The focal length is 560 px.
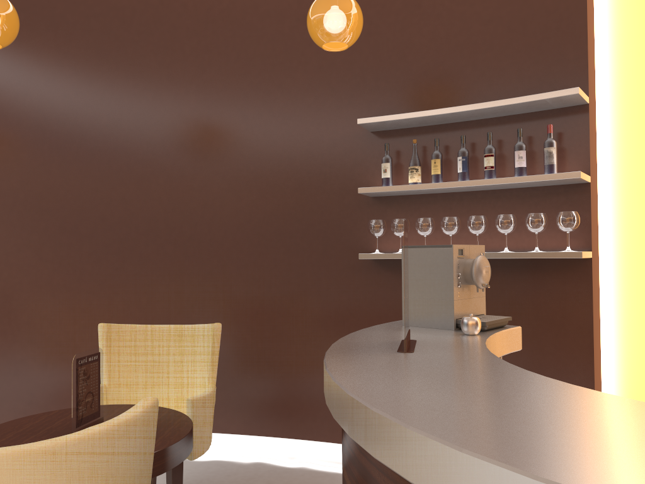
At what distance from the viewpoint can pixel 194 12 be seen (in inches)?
166

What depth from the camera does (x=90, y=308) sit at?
427cm

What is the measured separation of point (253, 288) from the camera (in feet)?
13.3

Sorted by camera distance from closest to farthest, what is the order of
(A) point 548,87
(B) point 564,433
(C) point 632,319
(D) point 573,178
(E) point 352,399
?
(B) point 564,433
(E) point 352,399
(D) point 573,178
(A) point 548,87
(C) point 632,319

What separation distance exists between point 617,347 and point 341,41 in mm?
2707

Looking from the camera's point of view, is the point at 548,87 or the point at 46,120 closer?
the point at 548,87

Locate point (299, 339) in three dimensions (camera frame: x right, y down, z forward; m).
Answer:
(-0.16, 0.69, 3.96)

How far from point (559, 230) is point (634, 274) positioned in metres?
0.87

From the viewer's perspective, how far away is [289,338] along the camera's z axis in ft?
13.1

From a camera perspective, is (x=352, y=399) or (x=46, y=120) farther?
(x=46, y=120)

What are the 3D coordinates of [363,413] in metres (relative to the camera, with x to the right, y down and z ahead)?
(0.08, 0.35, 1.15)

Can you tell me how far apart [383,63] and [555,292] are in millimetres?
1849

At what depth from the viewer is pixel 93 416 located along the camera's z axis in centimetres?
235

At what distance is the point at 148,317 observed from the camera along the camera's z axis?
4.22 meters

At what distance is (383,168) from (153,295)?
78.1 inches

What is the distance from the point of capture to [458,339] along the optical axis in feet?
6.45

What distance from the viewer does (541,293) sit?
328 cm

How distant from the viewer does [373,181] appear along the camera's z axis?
12.5ft

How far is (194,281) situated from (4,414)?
1.82m

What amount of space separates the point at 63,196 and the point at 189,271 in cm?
116

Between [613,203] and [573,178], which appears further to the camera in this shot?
[613,203]

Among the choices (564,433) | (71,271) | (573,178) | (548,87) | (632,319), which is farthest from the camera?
(71,271)

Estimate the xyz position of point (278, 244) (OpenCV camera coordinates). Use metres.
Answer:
(-0.32, 0.02, 4.03)
